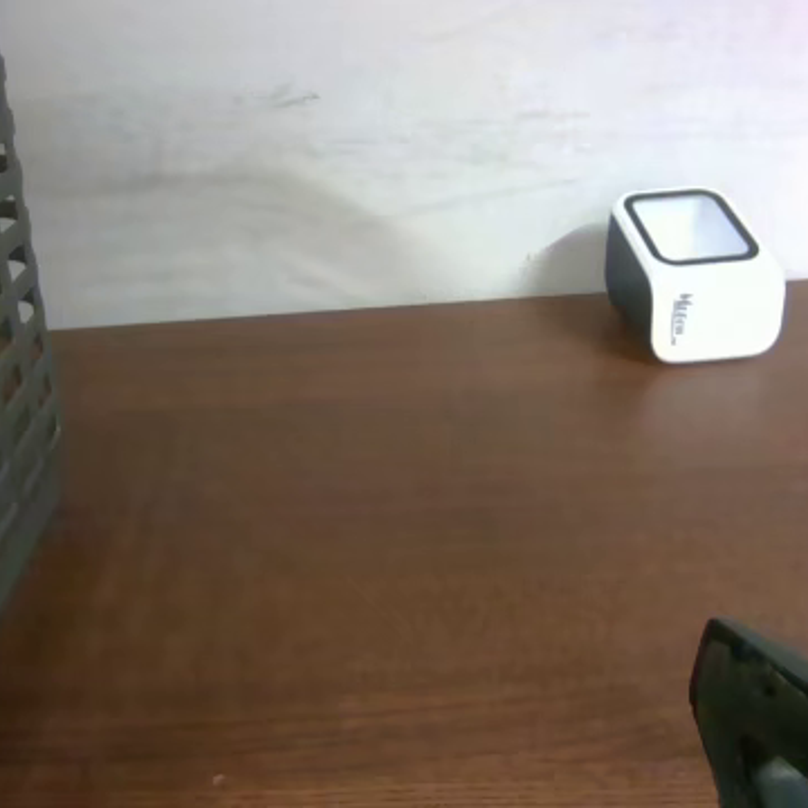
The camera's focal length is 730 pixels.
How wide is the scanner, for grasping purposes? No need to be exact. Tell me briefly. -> I'd say 12 cm.
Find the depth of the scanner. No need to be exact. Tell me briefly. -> Roughly 48 cm from the viewpoint.
